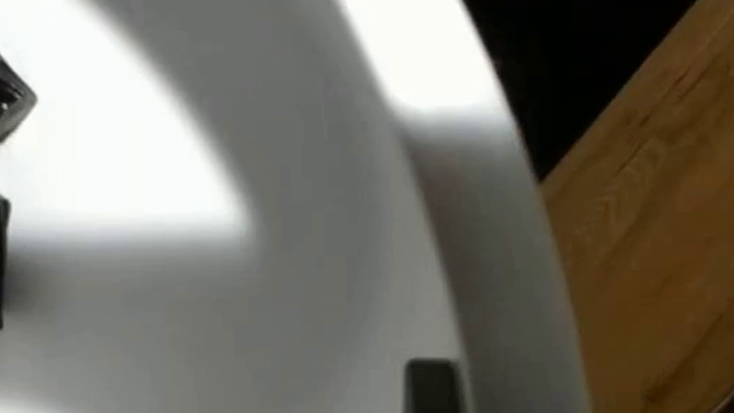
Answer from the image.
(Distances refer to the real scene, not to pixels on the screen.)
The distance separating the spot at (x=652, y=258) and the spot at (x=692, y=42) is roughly 0.32 m.
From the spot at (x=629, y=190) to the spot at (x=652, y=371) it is 0.30 m.
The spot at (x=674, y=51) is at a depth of 1.55 m.
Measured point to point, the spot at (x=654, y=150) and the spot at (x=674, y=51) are 0.14 m apart.
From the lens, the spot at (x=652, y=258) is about 1.62 m away.
